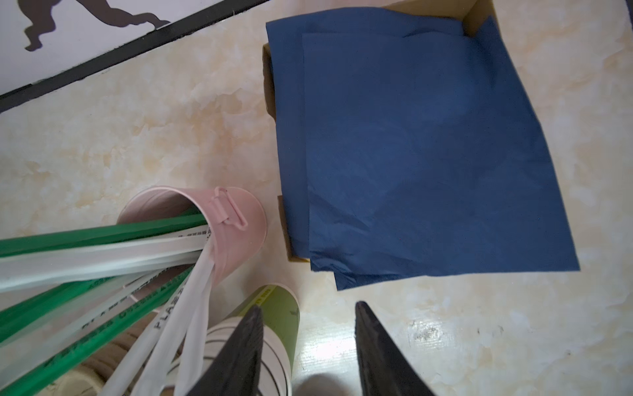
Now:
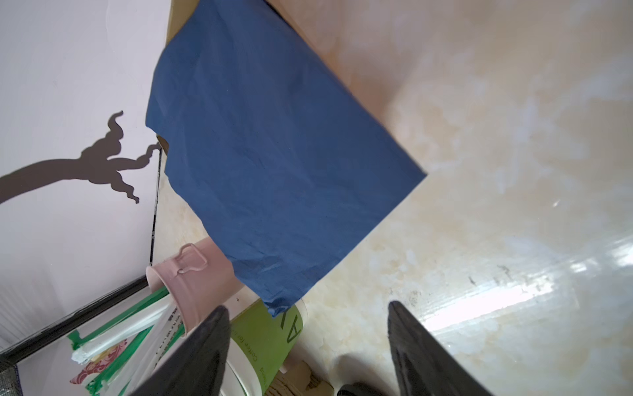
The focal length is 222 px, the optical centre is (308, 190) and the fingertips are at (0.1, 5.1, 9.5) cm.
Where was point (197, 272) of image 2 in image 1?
[236, 231]
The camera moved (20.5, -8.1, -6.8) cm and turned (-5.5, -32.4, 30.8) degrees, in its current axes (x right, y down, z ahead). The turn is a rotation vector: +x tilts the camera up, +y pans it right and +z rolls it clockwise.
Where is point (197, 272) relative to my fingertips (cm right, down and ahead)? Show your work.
Same point in image 1: (236, 231)
Lens distortion: small
Corrected for the turn = (236, 231) rotated by (5.5, 32.4, -30.8) degrees = (385, 207)
Shift in x = 385 - 197 = 188 px
Pixels from centre = 385 - 308 = 77 px
Depth = (focal length · move right - pixels from centre · move ahead) / shift = (222 · 20.5 - 77 · (-6.8)) / 188 = (4551 - (-523.6)) / 188 = 5074.6 / 188 = 27.0 cm
Right of the camera ≈ -13.5 cm
Down from the camera ≈ 9.3 cm
From the fingertips = (right, down, depth) - fingertips = (-13.5, 9.3, 27.0) - (0.1, 5.1, 9.5) = (-13.6, 4.2, 17.5) cm
Between the fingers? no
